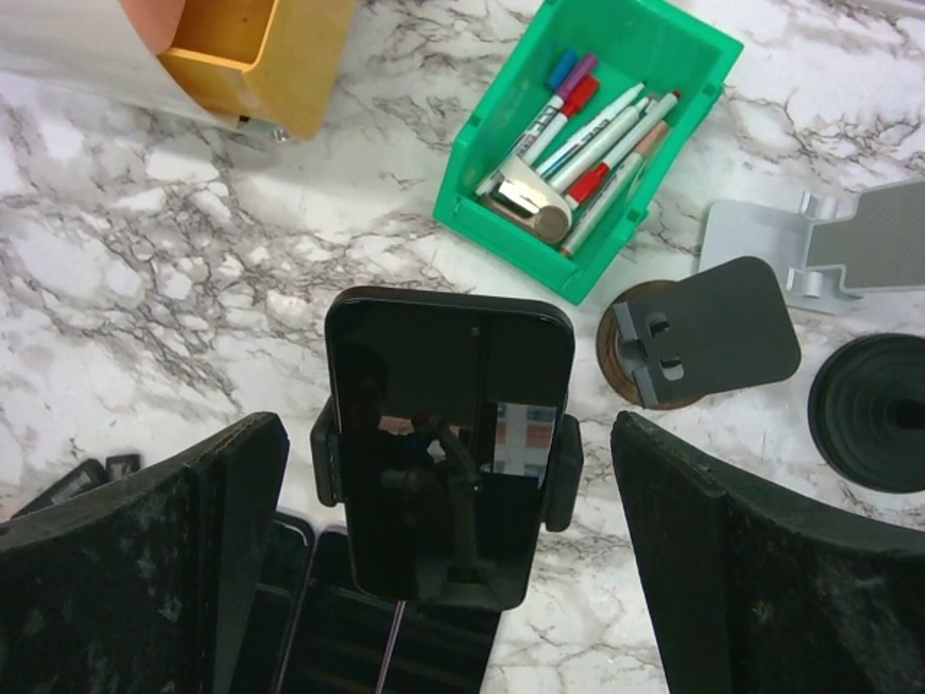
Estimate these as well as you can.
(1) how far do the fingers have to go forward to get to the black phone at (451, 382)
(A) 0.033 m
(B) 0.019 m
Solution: (B)
